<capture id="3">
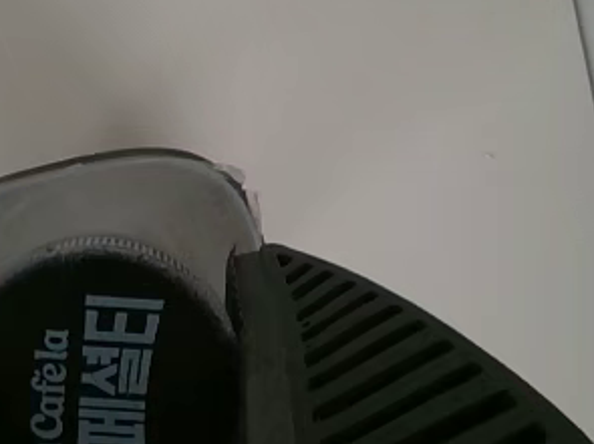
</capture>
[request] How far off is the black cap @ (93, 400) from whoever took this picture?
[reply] roughly 8.9 cm
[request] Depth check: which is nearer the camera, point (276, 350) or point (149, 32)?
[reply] point (276, 350)
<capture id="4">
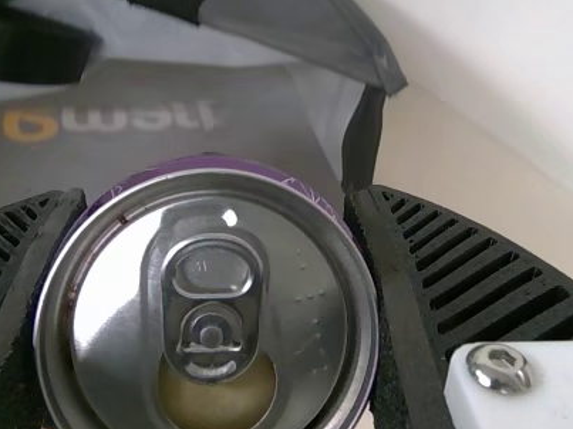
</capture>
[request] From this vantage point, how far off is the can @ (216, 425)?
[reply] roughly 9.1 cm
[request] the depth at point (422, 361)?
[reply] roughly 7.5 cm
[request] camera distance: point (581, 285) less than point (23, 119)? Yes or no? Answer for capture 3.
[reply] no
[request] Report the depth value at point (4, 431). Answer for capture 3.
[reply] roughly 8.8 cm
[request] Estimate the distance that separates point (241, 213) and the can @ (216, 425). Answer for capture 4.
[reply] roughly 3.4 cm
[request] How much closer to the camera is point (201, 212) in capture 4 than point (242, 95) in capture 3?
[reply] 17.0 cm
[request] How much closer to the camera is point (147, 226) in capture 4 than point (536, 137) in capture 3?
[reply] 19.2 cm
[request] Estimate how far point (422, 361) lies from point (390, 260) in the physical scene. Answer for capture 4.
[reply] roughly 2.3 cm
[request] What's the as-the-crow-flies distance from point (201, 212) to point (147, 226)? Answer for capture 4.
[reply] roughly 0.9 cm
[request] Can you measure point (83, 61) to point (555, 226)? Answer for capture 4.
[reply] roughly 38.2 cm
